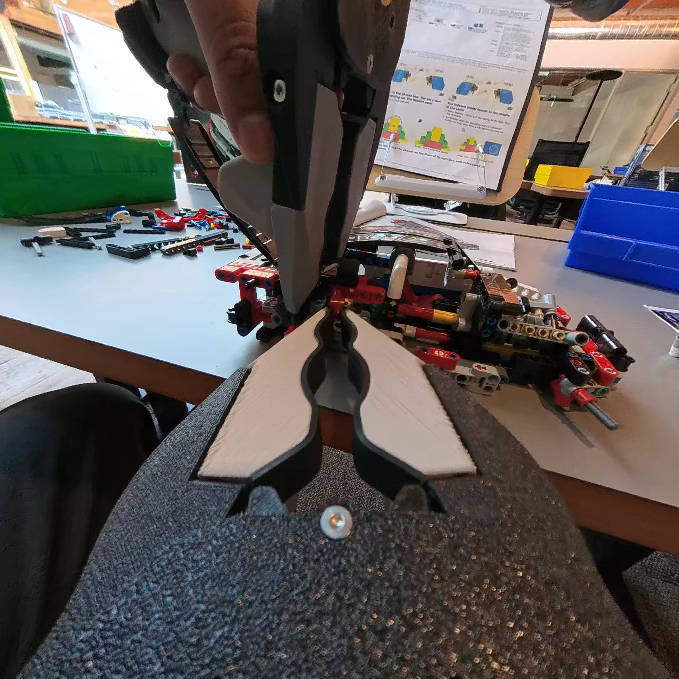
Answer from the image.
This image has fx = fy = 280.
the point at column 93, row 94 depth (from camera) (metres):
2.322
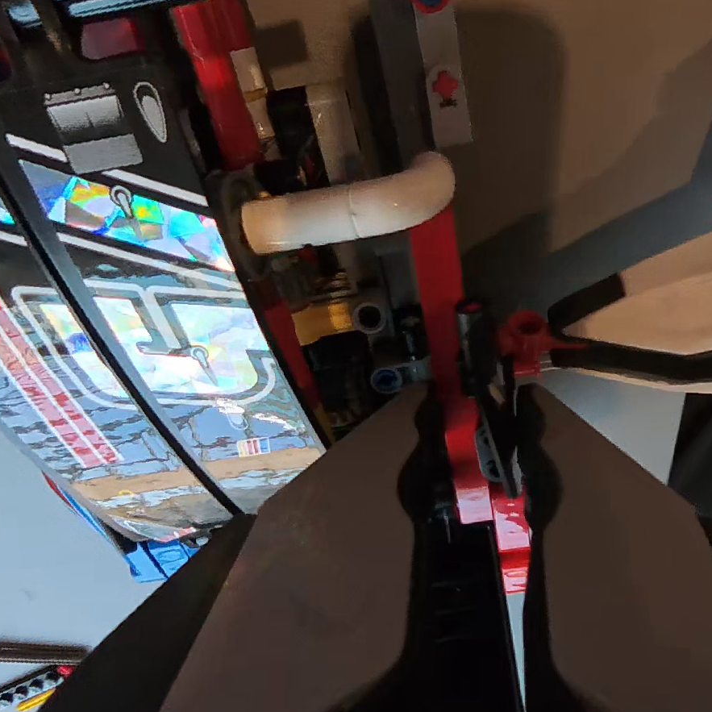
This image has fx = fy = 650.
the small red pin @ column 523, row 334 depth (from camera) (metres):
0.130
